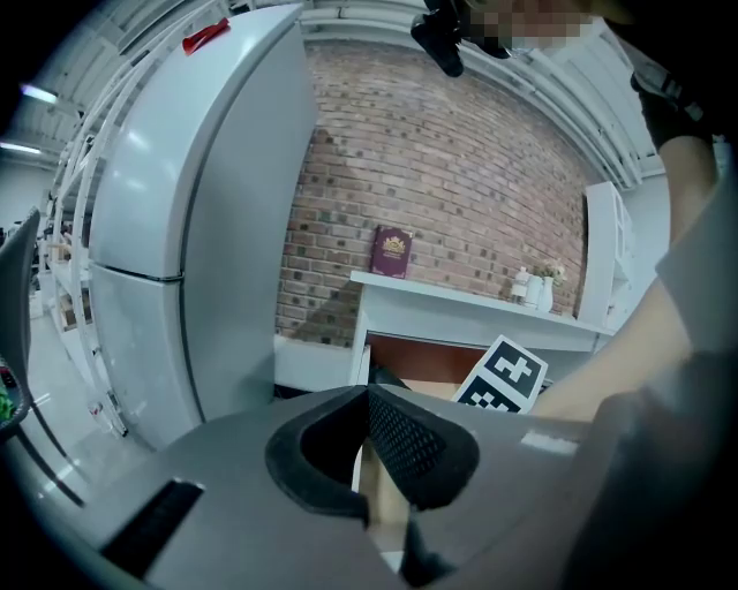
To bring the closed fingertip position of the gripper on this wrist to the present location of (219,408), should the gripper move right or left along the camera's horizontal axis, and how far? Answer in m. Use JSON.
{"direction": "left", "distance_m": 0.436}

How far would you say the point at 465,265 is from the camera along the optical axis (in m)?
0.822

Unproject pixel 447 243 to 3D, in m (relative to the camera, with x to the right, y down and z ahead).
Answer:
(0.402, -0.258, 0.802)

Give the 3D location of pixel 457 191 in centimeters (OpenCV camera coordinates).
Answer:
(46.4, -53.6, 76.3)

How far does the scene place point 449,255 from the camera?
81.0 centimetres

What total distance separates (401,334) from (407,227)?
641 mm

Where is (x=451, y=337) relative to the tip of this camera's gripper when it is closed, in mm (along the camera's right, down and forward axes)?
(143, 21, 180)

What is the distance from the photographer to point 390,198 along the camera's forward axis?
2.482 ft

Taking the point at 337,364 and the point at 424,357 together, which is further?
the point at 337,364

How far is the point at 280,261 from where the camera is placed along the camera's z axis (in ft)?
2.305

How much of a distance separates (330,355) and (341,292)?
0.324 m

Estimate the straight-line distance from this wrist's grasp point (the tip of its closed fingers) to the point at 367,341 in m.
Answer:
0.195

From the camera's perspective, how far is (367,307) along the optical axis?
27.4cm

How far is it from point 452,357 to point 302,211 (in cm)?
82.2

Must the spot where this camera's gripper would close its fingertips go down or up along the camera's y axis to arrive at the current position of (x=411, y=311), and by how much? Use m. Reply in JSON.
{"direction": "up", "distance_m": 0.027}

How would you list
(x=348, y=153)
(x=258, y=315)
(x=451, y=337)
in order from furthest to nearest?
(x=348, y=153) → (x=258, y=315) → (x=451, y=337)

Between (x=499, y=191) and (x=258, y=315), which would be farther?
(x=499, y=191)

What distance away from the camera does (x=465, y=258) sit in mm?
817

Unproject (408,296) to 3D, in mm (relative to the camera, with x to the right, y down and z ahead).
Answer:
(64, 2, 265)

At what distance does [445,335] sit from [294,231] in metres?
0.765

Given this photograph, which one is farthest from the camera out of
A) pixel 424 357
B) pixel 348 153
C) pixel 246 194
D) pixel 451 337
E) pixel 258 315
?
pixel 348 153

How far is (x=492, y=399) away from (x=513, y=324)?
0.230 meters

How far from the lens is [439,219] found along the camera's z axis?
782 millimetres

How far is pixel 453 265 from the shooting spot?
0.819m

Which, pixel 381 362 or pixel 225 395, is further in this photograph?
pixel 225 395

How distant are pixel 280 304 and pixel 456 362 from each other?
2.539 feet

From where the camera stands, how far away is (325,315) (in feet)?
2.689
